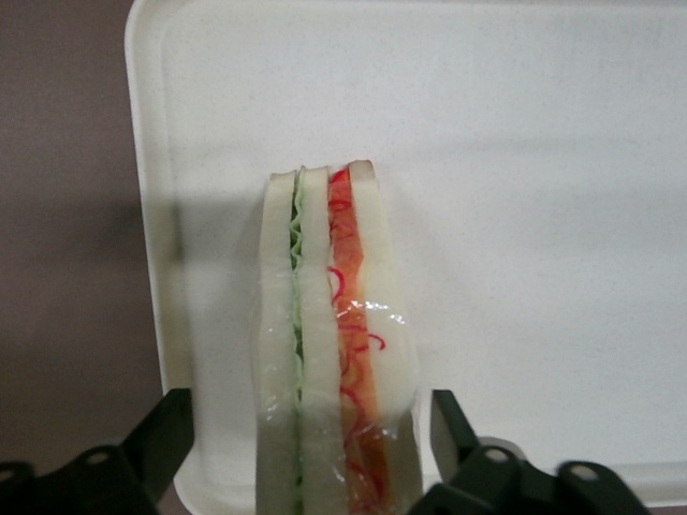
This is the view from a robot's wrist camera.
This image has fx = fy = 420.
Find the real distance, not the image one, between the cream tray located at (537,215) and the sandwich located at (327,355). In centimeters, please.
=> 13.2 centimeters
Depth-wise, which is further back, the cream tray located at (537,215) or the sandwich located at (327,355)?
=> the cream tray
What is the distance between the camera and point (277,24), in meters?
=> 0.177 meters
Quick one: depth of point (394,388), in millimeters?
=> 129 millimeters
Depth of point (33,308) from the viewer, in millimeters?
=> 199 millimeters
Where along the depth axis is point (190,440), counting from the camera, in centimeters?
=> 14.7 centimeters
